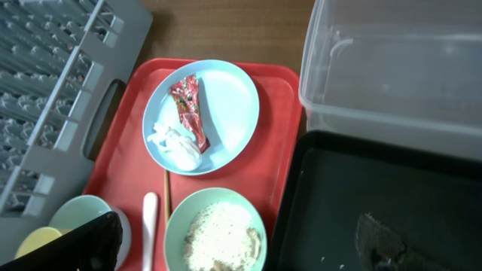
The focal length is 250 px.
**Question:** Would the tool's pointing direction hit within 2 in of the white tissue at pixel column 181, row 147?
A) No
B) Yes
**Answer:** A

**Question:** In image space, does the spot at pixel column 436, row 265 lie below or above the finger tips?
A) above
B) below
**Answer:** B

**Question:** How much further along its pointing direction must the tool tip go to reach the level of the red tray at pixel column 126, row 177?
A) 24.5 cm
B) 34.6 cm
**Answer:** A

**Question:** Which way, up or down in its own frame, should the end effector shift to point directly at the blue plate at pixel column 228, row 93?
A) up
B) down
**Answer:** B

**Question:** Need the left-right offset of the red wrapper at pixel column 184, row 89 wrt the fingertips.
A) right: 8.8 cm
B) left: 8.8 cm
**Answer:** B

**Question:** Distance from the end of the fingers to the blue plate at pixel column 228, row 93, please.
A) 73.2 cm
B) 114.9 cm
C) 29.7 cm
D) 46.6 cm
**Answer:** C

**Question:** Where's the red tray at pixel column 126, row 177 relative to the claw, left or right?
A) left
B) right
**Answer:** A

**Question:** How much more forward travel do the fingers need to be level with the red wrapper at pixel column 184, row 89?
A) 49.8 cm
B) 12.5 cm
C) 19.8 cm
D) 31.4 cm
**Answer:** D

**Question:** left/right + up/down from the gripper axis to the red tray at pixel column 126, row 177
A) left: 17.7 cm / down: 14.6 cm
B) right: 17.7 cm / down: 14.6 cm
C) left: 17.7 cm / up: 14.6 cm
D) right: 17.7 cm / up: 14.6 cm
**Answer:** A

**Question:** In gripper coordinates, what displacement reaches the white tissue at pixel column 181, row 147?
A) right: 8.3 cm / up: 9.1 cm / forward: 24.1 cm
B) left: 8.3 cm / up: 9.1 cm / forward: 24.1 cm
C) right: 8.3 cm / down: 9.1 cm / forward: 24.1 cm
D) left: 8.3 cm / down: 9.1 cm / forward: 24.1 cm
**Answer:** D

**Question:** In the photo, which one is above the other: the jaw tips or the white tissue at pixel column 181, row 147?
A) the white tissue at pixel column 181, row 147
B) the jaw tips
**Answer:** A

